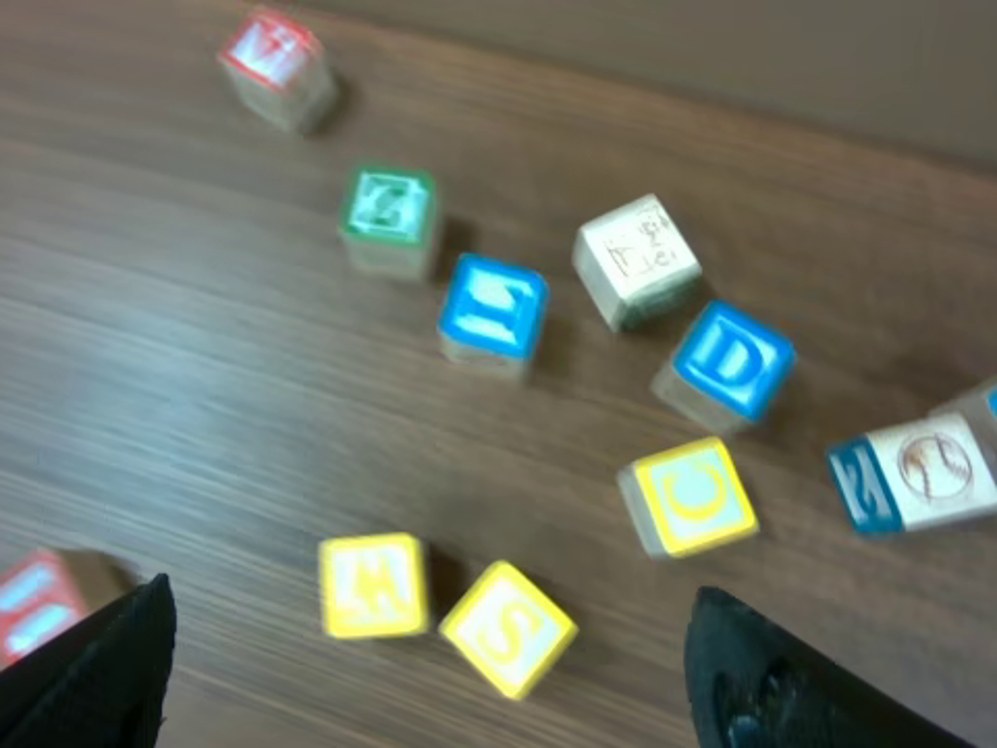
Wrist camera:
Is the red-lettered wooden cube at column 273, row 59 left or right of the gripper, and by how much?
left 65 mm
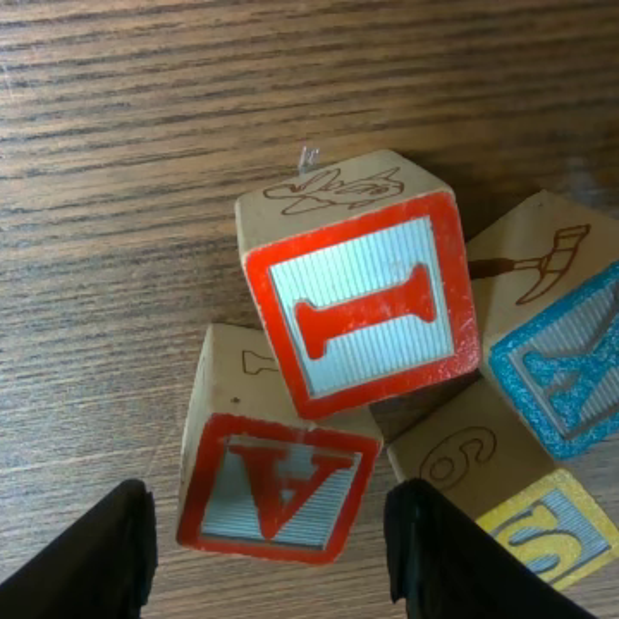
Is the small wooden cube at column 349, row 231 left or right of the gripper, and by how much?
right 10 mm
